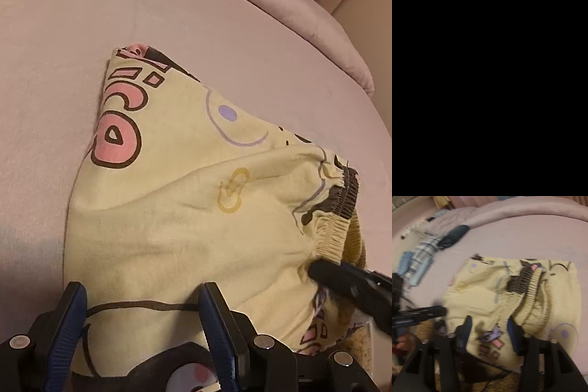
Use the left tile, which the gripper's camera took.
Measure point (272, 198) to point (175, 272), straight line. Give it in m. 0.085 meters.
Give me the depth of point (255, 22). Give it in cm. 46.7 centimeters.
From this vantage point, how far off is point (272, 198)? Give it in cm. 17.6 centimeters.
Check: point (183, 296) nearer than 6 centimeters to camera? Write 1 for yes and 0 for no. 0
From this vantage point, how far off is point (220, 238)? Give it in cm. 14.1 centimeters.
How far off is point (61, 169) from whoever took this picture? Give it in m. 0.136 meters.
